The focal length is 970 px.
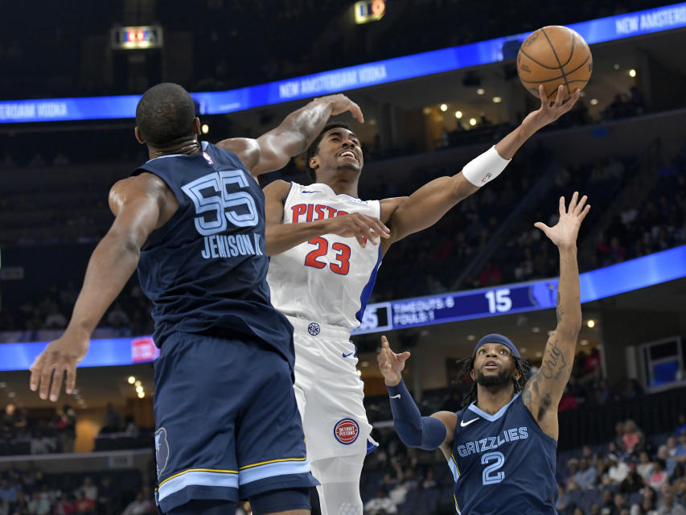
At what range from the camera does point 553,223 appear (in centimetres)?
2446

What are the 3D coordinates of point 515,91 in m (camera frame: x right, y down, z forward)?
(5.53, -5.33, 31.02)

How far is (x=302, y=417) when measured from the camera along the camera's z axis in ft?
16.8

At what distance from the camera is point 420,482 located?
64.4ft

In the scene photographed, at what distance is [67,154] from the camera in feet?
113

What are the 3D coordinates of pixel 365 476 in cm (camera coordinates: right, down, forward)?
(50, 484, 2139)

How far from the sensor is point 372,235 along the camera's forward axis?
403 cm

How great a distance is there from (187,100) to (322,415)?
85.3 inches

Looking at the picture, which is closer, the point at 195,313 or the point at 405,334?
the point at 195,313

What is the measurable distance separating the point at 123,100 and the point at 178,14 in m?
6.13

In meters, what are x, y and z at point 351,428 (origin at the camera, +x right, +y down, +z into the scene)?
(0.04, 0.91, 5.15)

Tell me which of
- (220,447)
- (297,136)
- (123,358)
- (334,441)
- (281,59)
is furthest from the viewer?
(281,59)

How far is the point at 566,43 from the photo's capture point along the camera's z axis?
586cm

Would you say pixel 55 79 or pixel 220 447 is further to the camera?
pixel 55 79

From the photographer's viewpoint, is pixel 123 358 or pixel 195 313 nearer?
pixel 195 313

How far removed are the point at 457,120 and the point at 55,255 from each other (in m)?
14.1

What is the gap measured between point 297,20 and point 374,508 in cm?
2090

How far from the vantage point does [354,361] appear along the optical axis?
5.40m

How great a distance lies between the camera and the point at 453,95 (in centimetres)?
3165

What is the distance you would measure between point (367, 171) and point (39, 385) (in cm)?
2870

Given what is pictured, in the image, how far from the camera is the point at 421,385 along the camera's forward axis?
94.3 feet

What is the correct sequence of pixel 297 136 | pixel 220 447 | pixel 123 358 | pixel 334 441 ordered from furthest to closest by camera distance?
pixel 123 358 > pixel 334 441 > pixel 297 136 > pixel 220 447

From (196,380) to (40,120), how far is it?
30476mm
